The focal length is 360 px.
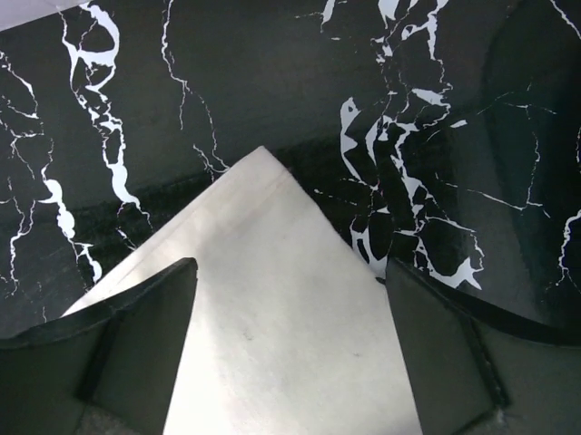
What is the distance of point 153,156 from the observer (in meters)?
0.16

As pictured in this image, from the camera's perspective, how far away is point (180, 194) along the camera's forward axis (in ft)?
0.52

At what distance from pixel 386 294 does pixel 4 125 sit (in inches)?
7.52

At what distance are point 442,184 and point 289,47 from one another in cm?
8.5

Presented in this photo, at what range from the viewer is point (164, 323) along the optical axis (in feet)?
0.37

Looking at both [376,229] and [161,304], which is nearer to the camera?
[161,304]

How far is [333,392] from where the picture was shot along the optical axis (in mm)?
160

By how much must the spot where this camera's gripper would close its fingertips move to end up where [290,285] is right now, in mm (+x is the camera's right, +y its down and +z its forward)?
(0, 8, 6)

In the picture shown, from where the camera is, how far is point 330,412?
161 millimetres

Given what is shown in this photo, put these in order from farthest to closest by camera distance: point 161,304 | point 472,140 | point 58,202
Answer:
point 58,202, point 472,140, point 161,304

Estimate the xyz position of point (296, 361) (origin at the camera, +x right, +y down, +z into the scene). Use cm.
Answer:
(0.1, 6.3, 16.0)

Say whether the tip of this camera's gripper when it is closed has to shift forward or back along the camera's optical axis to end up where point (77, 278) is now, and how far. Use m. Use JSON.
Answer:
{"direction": "forward", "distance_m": 0.019}

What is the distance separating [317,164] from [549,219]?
0.10 m

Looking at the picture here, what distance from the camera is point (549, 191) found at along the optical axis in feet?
0.47

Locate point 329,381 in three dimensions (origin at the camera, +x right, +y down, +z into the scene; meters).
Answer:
(0.016, 0.072, 0.160)

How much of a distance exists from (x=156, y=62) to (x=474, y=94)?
134mm

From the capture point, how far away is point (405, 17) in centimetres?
14.1

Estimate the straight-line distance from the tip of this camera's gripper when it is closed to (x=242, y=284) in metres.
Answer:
0.02

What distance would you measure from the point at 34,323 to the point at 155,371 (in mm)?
109

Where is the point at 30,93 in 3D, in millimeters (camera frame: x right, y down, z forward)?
(-121, -58, 161)

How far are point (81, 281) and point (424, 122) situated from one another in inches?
6.73

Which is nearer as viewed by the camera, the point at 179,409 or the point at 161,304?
the point at 161,304

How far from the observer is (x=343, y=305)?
0.509ft

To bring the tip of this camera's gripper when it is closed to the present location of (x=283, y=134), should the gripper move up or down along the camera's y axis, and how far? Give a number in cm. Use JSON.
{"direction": "up", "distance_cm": 5.6}

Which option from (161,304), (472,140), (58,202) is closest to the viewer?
(161,304)

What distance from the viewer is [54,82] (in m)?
0.16

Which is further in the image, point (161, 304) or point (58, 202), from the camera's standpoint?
point (58, 202)
